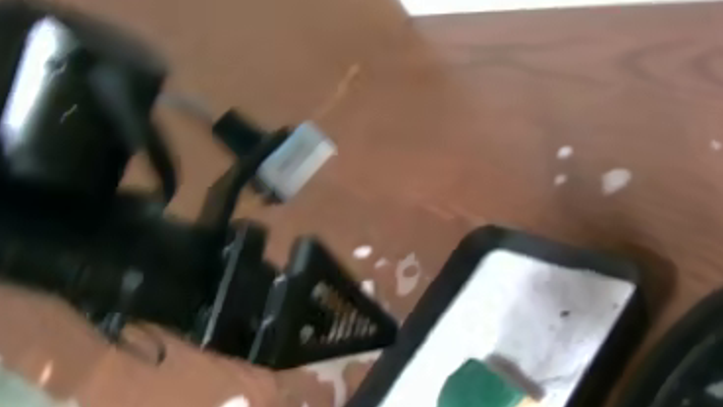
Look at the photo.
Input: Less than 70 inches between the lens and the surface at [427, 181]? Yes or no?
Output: Yes.
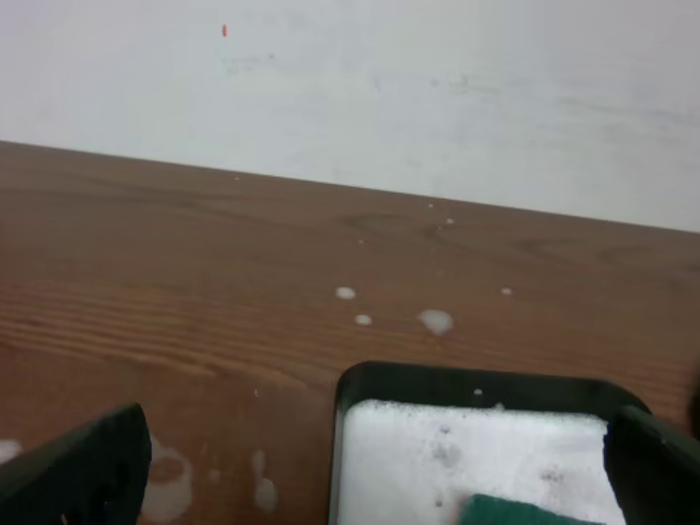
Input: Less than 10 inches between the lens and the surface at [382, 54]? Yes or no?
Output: No.
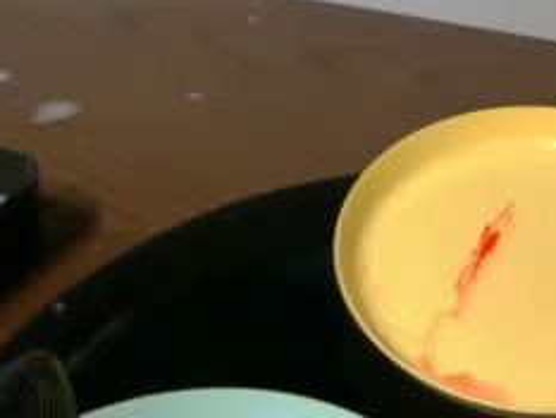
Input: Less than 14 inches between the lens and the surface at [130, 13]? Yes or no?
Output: No.
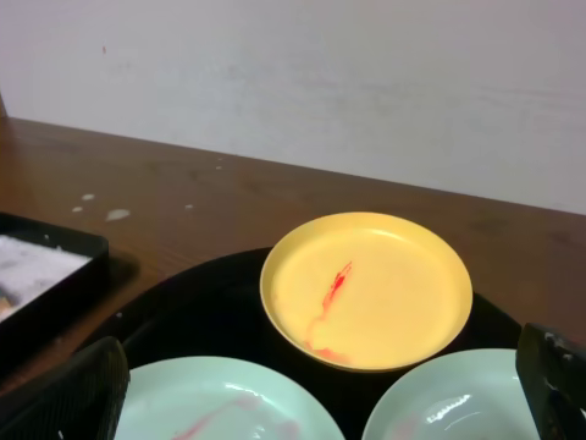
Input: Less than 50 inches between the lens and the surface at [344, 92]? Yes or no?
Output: Yes.
